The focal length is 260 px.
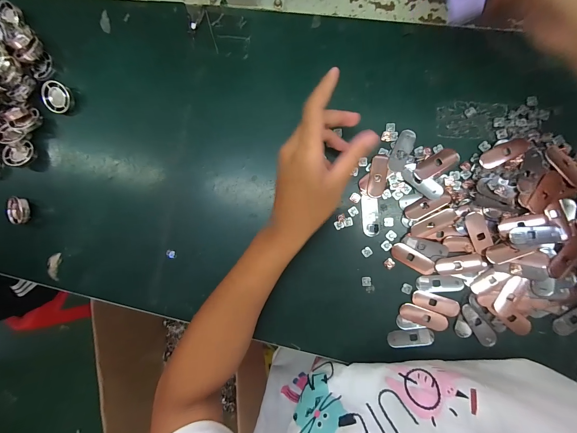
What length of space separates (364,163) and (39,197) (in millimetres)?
446

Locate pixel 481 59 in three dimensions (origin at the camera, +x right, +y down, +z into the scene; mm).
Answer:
(215, -175, 289)

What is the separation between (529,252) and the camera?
0.268 m

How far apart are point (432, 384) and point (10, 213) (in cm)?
54.3

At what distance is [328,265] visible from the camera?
309 millimetres

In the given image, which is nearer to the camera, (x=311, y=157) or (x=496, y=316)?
(x=311, y=157)

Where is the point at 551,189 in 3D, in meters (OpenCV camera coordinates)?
(0.271, -0.027, 0.268)

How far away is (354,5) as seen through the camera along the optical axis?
31.0 cm

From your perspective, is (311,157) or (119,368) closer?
(311,157)

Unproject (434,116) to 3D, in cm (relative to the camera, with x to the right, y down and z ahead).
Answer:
(16.5, -11.3, 29.3)

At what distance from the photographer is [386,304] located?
0.297m

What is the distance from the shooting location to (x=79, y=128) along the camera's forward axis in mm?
359

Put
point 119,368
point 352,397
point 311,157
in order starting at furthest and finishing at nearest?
point 119,368 > point 352,397 > point 311,157

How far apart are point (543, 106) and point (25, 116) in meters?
0.641

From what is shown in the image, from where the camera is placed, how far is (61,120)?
1.193 feet

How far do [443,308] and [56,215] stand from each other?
0.516m

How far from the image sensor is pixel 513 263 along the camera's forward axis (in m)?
0.270

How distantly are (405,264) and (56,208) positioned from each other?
472 millimetres

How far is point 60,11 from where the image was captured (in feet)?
1.164

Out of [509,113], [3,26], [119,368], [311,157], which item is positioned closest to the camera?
[311,157]

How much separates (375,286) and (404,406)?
0.366 feet

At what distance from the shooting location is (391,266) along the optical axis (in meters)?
0.294
